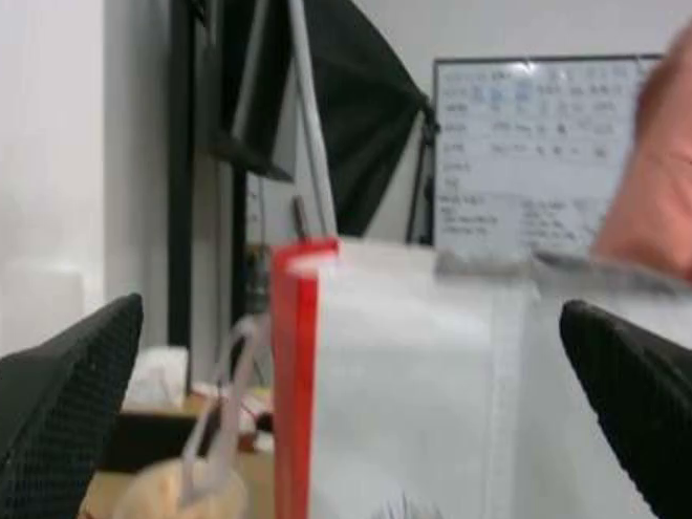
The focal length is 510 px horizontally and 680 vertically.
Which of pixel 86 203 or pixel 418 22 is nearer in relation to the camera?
pixel 86 203

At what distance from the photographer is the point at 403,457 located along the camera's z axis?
21.3 cm

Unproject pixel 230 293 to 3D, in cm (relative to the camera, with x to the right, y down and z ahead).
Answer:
(-34.7, 7.5, 148.6)

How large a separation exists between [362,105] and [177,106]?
1.841ft

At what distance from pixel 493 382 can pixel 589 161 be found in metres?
2.698

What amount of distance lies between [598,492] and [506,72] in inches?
101.92

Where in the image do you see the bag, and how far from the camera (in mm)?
[430,455], 214 mm

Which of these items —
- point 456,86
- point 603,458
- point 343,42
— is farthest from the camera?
point 456,86

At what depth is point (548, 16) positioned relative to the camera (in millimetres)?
2604

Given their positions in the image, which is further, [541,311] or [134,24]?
[134,24]

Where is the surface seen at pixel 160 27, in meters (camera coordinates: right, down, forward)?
(-0.385, -0.359, 1.036)

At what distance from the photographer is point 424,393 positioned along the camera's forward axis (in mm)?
211

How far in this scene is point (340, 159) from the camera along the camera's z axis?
4.428 ft

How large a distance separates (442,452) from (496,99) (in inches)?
101.17

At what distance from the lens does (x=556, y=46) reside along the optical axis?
2.612 metres

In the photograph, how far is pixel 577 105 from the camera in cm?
261.2

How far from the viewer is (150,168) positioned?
3.287 ft

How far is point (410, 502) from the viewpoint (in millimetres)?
214
